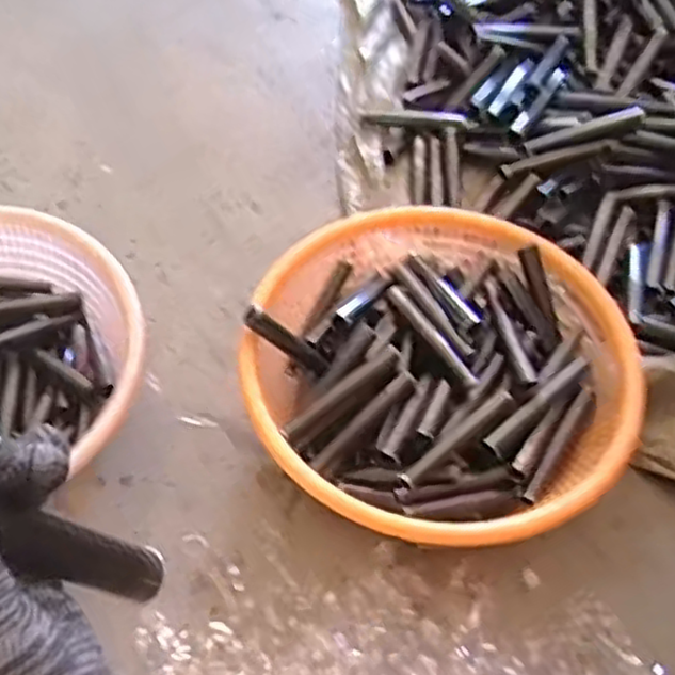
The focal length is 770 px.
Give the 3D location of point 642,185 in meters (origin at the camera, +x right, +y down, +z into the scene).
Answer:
(0.380, -0.185, 1.095)

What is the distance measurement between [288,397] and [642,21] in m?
0.75

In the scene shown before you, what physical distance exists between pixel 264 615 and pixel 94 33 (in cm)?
97.0

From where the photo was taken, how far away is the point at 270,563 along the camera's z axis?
80.0 cm

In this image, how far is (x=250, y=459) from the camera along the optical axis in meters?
0.88

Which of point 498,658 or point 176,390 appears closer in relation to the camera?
point 498,658

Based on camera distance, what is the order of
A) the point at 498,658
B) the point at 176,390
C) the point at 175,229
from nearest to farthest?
the point at 498,658 < the point at 176,390 < the point at 175,229

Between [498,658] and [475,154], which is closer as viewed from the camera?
[498,658]

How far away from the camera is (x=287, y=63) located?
126.0cm

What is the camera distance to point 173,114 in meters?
1.18

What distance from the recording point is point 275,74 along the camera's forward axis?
49.24 inches

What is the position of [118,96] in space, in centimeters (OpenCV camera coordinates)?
(-33.7, -36.1, 118.9)

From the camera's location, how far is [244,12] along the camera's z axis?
1337 mm

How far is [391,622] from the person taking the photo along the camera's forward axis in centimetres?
76.2

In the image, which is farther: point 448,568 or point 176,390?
point 176,390

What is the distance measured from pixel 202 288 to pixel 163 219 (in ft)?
0.42

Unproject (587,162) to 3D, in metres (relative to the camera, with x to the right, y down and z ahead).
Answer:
(0.312, -0.216, 1.096)

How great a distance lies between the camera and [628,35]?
1209mm

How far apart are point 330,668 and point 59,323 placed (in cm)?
51.3

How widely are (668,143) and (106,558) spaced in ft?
3.38

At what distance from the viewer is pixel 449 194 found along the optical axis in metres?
1.12

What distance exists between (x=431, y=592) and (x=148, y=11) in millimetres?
1036

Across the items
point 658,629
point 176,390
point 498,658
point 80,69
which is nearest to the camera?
point 498,658
